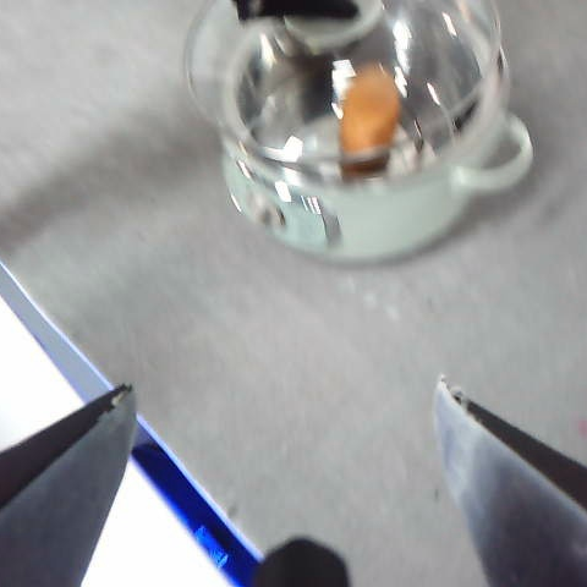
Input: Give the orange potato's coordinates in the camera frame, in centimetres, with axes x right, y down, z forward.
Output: (6.4, -15.4, 47.2)
